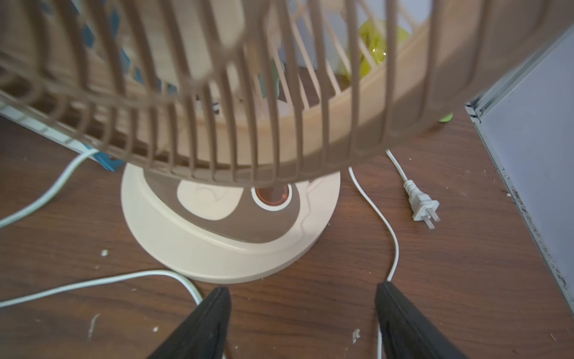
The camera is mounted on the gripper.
Prompt: Estimate the camera's range to the point at (300, 339). Give it in meters.
Response: 0.160 meters or so.

Prompt: Who's farther from the camera here, the point at (475, 126) or the point at (169, 278)?
Response: The point at (475, 126) is further.

Prompt: Where along the depth axis is the point at (404, 288), counting from the camera? Give it in meters.
Response: About 0.187 meters from the camera.

